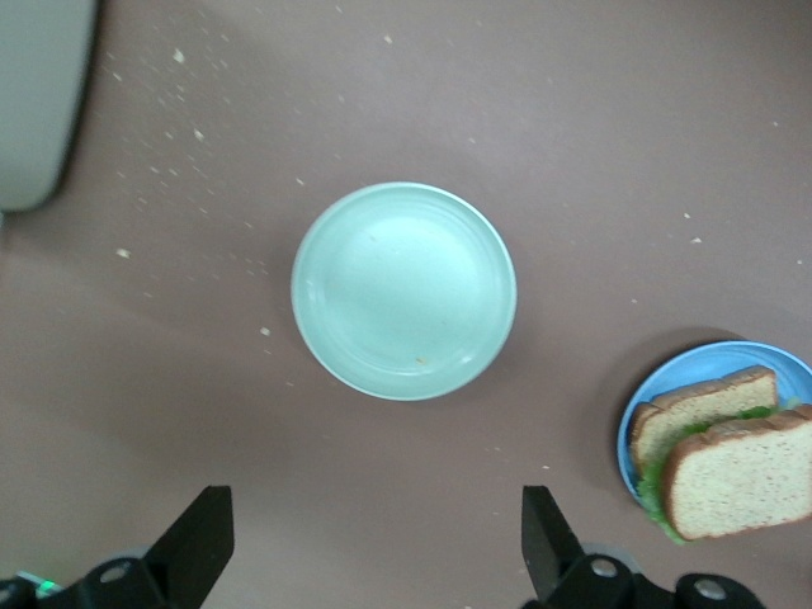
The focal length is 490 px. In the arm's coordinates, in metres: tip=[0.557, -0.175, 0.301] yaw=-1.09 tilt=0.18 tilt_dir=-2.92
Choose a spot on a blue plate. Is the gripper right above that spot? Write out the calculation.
Blue plate: pixel (404, 282)
Where the gripper would land: (414, 291)
Gap right in the image ≈ -0.009 m
Gap up in the image ≈ 0.009 m
Image right, in the arm's axes = (cos(yaw), sin(yaw)) = (cos(-1.09), sin(-1.09)) = (0.462, -0.887)
Image up, in the arm's axes = (-sin(yaw), cos(yaw)) = (0.887, 0.462)
Move = gap right × image right + gap up × image up = -0.009 × (0.462, -0.887) + 0.009 × (0.887, 0.462) = (0.004, 0.012) m
New position = tip + move = (0.557, -0.175) + (0.004, 0.012) = (0.561, -0.163) m
Distance to move = √(0.004² + 0.012²) = 0.013 m
Lined up (within 0.02 m)? 0.013 < 0.02, so yes
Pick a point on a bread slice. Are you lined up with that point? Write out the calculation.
Bread slice: pixel (737, 476)
Where the gripper would land: (414, 291)
Gap right in the image ≈ 0.279 m
Gap up in the image ≈ -0.152 m
Image right, in the arm's axes = (cos(yaw), sin(yaw)) = (cos(-1.09), sin(-1.09)) = (0.462, -0.887)
Image up, in the arm's axes = (-sin(yaw), cos(yaw)) = (0.887, 0.462)
Move = gap right × image right + gap up × image up = 0.279 × (0.462, -0.887) + (-0.152) × (0.887, 0.462) = (-0.006, -0.318) m
New position = tip + move = (0.557, -0.175) + (-0.006, -0.318) = (0.551, -0.493) m
Distance to move = √((-0.006)² + (-0.318)²) = 0.318 m
Lined up (within 0.02 m)? 0.318 ≥ 0.02, so no
